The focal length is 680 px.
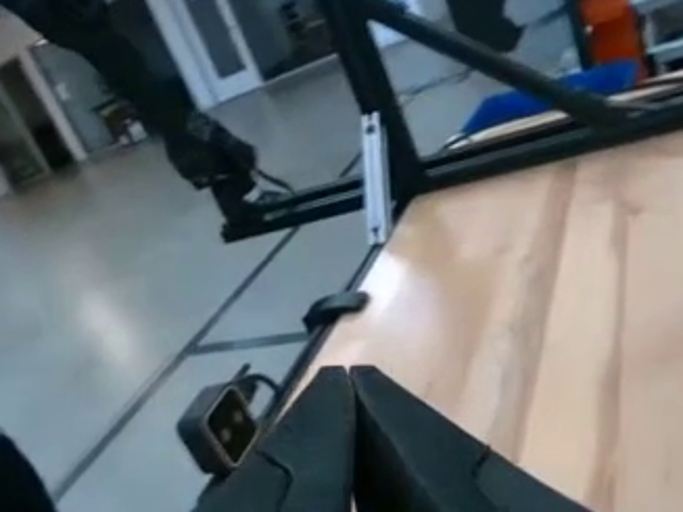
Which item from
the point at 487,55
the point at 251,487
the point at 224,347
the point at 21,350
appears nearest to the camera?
the point at 251,487

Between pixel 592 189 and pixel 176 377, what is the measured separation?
2.155 metres

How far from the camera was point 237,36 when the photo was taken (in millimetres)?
5158

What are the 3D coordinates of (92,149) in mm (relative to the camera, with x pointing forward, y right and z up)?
(5153, -1953, 835)

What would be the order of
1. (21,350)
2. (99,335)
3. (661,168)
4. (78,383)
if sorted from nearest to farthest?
(661,168) < (78,383) < (99,335) < (21,350)

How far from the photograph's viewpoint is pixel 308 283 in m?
2.892

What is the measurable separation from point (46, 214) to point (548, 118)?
4.968 metres

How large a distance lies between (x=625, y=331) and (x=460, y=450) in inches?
15.49

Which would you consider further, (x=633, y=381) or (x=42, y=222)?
(x=42, y=222)

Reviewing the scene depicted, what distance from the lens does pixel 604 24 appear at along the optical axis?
2.588 metres

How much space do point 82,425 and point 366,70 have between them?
7.154 ft

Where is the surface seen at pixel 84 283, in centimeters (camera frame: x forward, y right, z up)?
(415.9, -163.9, -17.2)

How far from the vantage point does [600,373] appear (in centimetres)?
40.9

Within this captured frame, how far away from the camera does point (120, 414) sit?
2442 mm

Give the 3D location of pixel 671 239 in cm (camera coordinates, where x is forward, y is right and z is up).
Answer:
(50.9, 23.6, 1.2)

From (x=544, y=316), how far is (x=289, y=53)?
16.438 ft

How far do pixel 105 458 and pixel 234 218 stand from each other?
161.3 cm

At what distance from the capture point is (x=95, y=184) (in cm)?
516.2

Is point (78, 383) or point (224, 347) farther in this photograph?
point (78, 383)

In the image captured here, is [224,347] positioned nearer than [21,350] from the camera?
Yes

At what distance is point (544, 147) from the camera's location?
0.721 meters

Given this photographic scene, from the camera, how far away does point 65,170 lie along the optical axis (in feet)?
17.167

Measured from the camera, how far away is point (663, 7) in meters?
2.126
